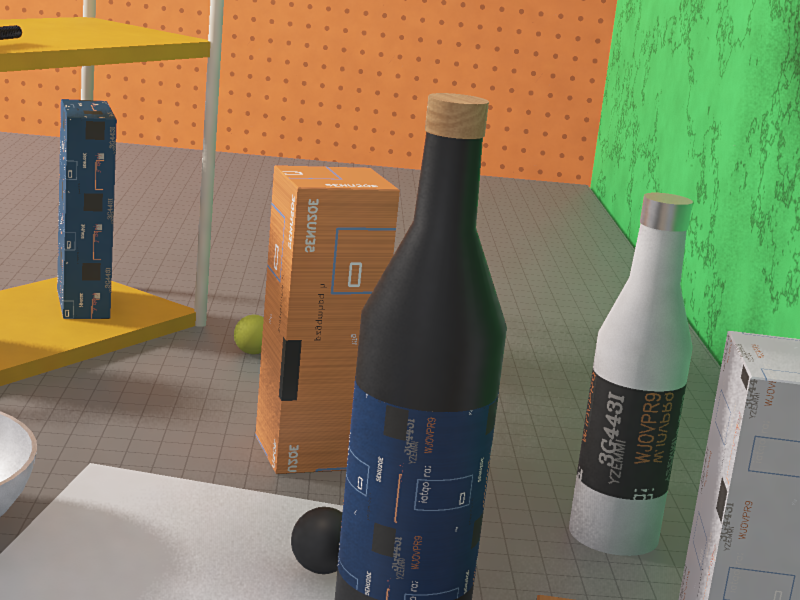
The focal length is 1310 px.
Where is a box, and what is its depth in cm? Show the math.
Position in the image: (318, 308)
Edges: (316, 471), (337, 167)
Apparent size = √((337 - 316)² + (471 - 167)²) = 305 px
Real size ≈ 21.4 cm
Depth = focal length × real size / apparent size = 1310 × 21.4 / 305 = 91.9 cm
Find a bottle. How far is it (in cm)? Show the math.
Position in the image: (426, 386)
Edges: (358, 343), (502, 356)
Apparent size = √((502 - 358)² + (356 - 343)²) = 145 px
Real size ≈ 7.4 cm
Depth = focal length × real size / apparent size = 1310 × 7.4 / 145 = 66.9 cm
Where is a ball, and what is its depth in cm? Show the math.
Position in the image: (249, 334)
Edges: (247, 352), (249, 315)
Apparent size = √((249 - 247)² + (352 - 315)²) = 37 px
Real size ≈ 3.2 cm
Depth = focal length × real size / apparent size = 1310 × 3.2 / 37 = 113.3 cm
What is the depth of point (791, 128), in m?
1.107
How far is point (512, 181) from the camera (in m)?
1.927
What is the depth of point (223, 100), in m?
3.097
